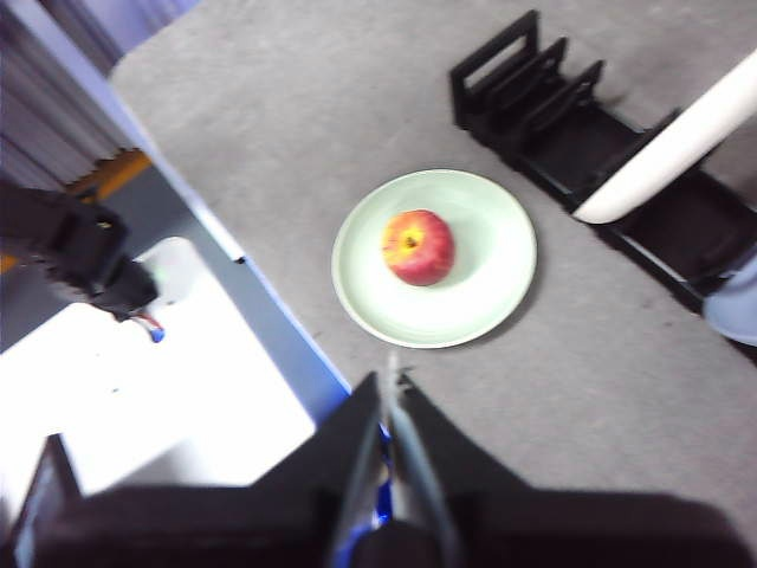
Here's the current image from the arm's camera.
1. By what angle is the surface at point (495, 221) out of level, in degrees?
26
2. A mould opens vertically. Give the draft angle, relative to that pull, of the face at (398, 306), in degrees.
85
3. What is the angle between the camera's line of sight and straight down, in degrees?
27
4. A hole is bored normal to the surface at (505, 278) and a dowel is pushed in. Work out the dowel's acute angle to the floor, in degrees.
71
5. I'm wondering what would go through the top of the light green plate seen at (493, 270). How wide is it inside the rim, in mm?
189
